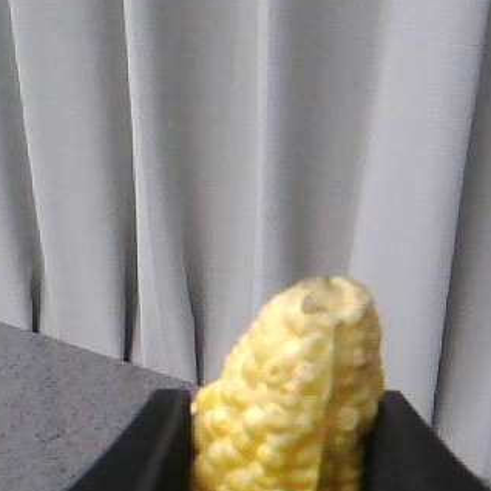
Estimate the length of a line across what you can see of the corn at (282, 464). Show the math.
Actual span ≈ 2.3 cm
Edges: (195, 460), (360, 468)
Span in pixels = sqrt((360 - 195)^2 + (468 - 460)^2) = 165 px
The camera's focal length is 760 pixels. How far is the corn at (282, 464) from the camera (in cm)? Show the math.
Distance from the camera = focal length * actual span / span in pixels = 760 * 2.3 / 165 = 10.6 cm
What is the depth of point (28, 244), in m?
0.884
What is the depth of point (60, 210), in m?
0.808
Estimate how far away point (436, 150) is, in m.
0.595
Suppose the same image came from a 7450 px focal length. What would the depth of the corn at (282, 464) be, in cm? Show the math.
Distance from the camera = focal length * actual span / span in pixels = 7450 * 2.3 / 165 = 103.8 cm
